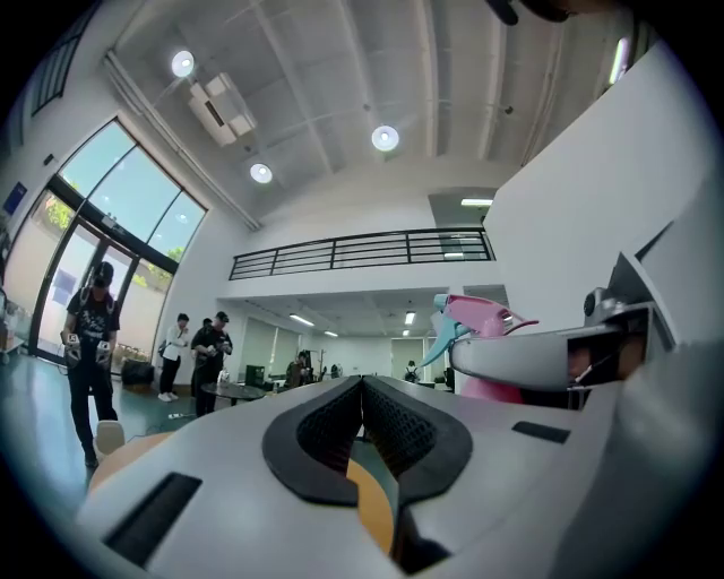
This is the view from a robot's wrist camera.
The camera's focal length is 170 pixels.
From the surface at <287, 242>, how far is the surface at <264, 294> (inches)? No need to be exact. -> about 57 in
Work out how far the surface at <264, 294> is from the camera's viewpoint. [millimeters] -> about 3136 mm
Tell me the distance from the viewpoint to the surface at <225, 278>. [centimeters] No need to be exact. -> about 373 cm
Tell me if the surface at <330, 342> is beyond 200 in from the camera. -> yes
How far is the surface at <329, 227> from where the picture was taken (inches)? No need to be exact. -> about 145 in
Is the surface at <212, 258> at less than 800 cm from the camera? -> yes
